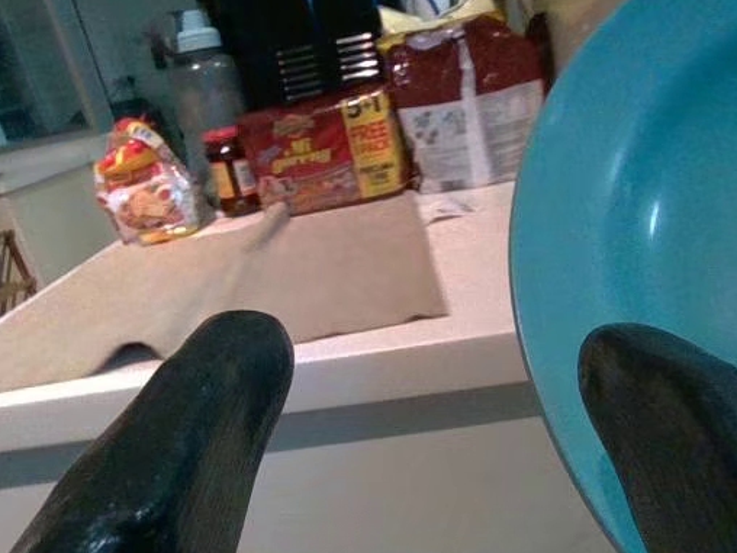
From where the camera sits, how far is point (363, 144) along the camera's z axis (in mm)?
631

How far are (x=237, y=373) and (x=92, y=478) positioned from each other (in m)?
0.023

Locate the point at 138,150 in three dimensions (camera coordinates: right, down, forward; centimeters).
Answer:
(-25.5, -14.0, 66.5)

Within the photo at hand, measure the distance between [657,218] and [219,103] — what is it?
683 mm

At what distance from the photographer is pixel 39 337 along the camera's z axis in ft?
1.489

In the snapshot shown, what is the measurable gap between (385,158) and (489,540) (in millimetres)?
396

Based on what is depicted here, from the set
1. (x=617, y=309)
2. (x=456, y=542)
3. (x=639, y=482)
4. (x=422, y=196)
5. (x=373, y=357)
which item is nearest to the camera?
(x=639, y=482)

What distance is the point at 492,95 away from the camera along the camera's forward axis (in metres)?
0.586

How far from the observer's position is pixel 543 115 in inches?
6.74

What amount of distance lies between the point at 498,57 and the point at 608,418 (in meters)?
0.548

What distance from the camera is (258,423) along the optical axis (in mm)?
89

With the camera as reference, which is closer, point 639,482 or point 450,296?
point 639,482

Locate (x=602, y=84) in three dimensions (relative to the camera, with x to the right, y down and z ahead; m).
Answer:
(0.067, -0.054, 0.165)

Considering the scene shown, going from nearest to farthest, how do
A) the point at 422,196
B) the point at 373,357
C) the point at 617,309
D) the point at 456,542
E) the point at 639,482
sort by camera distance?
1. the point at 639,482
2. the point at 617,309
3. the point at 373,357
4. the point at 456,542
5. the point at 422,196

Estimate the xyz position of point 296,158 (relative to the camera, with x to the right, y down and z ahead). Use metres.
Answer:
(-0.077, -0.127, 0.644)

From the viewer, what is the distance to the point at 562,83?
17.1 cm

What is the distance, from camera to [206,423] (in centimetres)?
6.8

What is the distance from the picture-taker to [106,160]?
671 mm

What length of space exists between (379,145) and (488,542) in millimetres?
405

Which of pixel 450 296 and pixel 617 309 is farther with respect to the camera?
pixel 450 296

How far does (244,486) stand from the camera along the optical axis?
83 millimetres

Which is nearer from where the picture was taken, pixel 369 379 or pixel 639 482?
pixel 639 482
